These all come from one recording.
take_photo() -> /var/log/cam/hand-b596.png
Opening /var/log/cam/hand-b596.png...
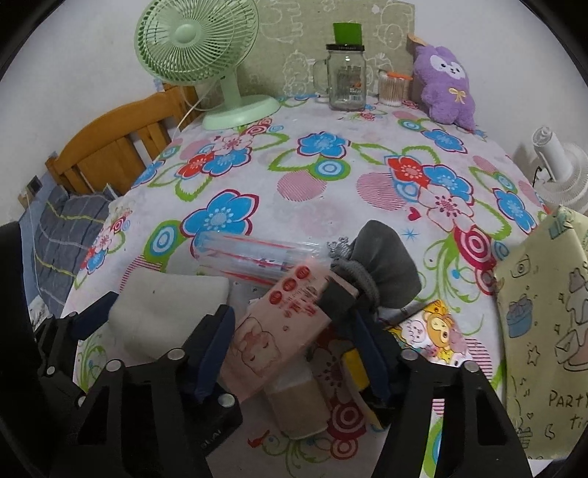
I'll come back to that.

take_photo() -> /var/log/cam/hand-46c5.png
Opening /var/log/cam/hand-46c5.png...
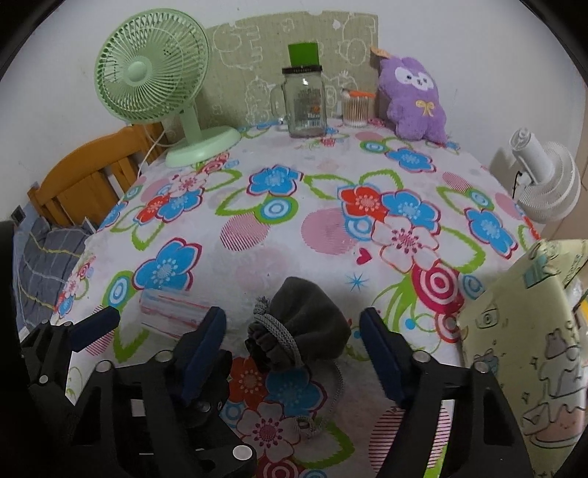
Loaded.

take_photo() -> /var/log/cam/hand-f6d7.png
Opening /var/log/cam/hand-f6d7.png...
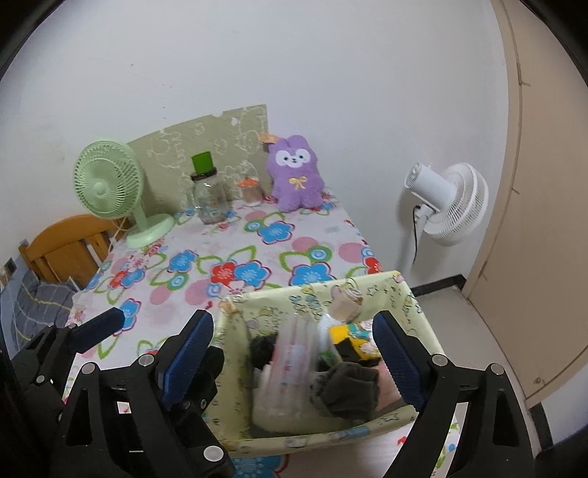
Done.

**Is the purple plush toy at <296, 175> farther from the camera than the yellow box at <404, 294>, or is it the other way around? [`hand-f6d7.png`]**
The purple plush toy.

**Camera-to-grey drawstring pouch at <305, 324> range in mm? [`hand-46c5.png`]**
About 121 mm.

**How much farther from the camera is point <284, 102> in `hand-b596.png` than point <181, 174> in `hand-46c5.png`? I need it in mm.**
83 mm.

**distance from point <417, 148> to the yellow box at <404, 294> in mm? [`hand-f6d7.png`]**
About 681 mm.

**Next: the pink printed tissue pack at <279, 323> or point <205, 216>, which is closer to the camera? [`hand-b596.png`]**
The pink printed tissue pack at <279, 323>.

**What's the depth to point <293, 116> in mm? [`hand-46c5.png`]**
About 350 mm.

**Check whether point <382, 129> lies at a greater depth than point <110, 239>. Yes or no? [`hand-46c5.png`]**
Yes.

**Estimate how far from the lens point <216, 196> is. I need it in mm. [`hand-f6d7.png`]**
About 543 mm.

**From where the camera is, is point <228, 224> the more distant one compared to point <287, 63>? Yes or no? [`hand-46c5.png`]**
No.

